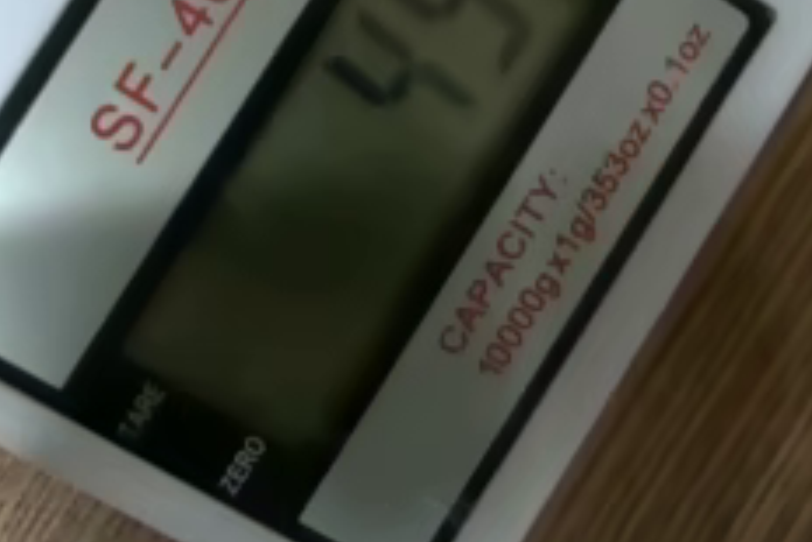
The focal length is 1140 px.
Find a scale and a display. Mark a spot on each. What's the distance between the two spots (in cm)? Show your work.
Scale: at (190, 64), depth ≈ 10.2 cm
Display: at (330, 232), depth ≈ 10.6 cm
Gap across the image ≈ 1.9 cm
Depth gap = 10.6 − 10.2 = 0.4 cm
Straight-line distance = √(gap across the image² + depth gap²) = √(1.9² + 0.4²) = 1.9 cm
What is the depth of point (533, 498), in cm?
11.2
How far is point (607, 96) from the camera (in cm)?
11.0
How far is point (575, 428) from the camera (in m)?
0.113
